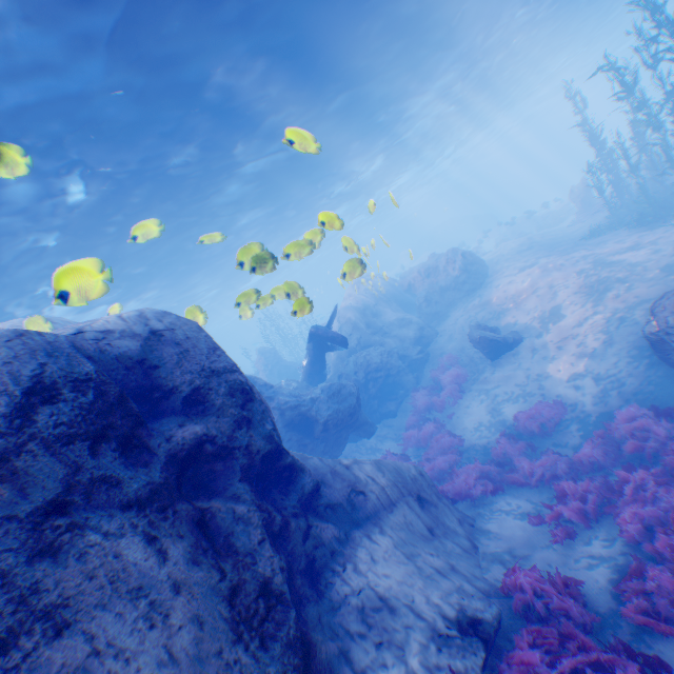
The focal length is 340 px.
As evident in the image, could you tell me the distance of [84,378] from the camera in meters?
3.88

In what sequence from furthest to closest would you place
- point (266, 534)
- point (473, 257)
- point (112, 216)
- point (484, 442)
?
1. point (473, 257)
2. point (112, 216)
3. point (484, 442)
4. point (266, 534)

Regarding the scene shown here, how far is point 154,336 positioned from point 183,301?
3201 cm

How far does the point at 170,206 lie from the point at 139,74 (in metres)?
7.65

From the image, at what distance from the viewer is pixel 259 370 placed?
2828 cm

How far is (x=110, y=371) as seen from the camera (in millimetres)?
4523

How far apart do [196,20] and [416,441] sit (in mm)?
15141

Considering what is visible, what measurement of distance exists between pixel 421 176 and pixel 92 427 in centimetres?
4947

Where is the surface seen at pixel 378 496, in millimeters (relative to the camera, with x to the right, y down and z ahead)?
(872, 3346, 7066)

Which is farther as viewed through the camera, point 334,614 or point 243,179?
point 243,179

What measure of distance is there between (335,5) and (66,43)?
7.99m

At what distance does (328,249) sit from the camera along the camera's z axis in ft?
187

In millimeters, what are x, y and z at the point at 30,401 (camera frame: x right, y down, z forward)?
(-3122, 659, 3428)

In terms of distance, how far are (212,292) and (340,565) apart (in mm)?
36020

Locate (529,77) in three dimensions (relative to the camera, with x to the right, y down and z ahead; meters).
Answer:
(17.77, -24.00, 31.16)

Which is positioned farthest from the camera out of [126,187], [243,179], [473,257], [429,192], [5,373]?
[429,192]

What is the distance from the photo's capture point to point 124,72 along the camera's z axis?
8.91 metres

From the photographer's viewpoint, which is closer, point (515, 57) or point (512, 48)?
point (512, 48)

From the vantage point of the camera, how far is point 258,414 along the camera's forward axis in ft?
19.8

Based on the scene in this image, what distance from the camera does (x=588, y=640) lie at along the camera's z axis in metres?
4.29

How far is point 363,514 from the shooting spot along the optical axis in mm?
6871

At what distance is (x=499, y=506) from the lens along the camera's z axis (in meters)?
8.62

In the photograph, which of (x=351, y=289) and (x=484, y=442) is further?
(x=351, y=289)
